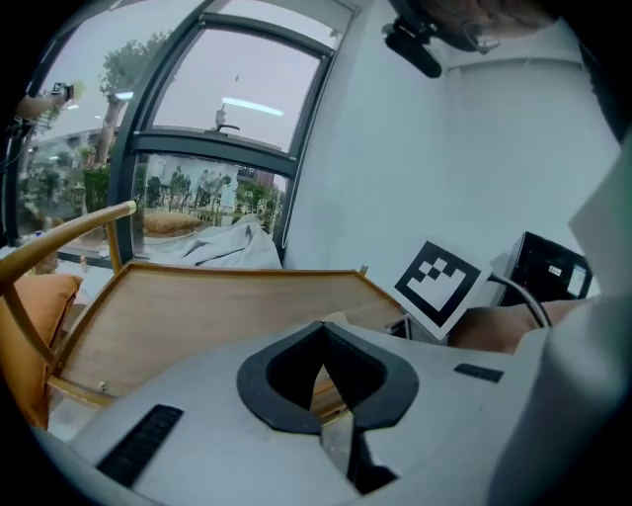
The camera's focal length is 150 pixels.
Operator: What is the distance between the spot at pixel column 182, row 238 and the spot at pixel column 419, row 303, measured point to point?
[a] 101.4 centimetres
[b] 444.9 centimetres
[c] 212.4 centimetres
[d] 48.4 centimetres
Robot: a
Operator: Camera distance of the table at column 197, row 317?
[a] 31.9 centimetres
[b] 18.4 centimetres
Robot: b
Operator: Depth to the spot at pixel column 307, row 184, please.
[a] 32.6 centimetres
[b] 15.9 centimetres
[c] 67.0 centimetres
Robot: c
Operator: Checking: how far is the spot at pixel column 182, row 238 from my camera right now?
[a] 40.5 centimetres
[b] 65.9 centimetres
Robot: b
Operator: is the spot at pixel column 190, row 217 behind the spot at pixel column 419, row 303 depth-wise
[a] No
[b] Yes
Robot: b
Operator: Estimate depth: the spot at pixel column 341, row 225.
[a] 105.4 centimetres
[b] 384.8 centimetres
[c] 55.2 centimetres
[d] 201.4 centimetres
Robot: c
